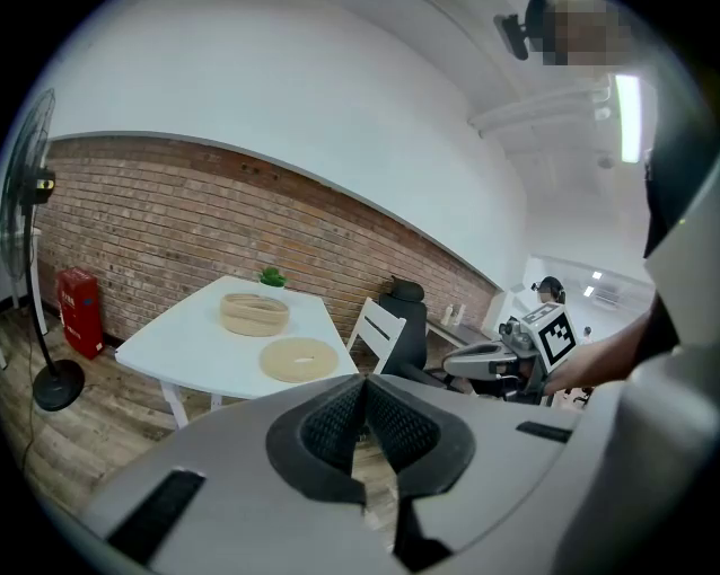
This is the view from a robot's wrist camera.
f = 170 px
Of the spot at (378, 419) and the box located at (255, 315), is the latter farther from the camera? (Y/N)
Y.
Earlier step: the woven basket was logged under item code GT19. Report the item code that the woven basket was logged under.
The woven basket was logged under item code GT19.
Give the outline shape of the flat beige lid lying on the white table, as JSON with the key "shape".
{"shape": "oval"}
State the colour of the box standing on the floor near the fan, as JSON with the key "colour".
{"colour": "red"}
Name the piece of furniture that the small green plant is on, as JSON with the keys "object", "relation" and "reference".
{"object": "small green plant", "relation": "on", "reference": "white table"}
